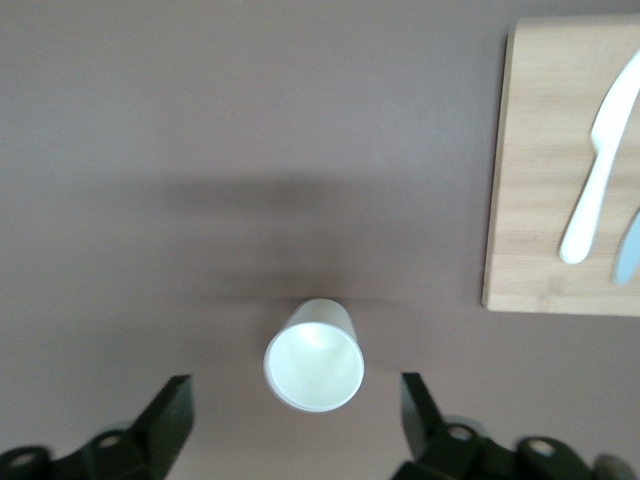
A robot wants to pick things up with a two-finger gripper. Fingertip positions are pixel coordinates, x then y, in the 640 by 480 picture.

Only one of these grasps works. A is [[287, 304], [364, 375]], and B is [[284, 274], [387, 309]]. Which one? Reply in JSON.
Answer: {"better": "A", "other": "slips"}

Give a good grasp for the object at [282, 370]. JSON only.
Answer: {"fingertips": [[269, 328], [368, 347]]}

